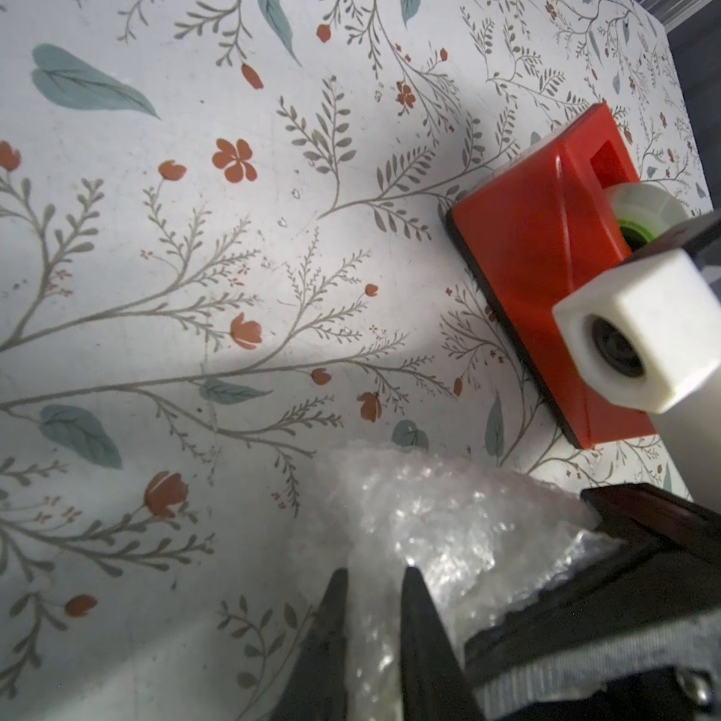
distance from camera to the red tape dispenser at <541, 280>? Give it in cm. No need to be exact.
19

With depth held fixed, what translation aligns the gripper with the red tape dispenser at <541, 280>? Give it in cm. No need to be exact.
right 8; up 3

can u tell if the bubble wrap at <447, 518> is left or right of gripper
right

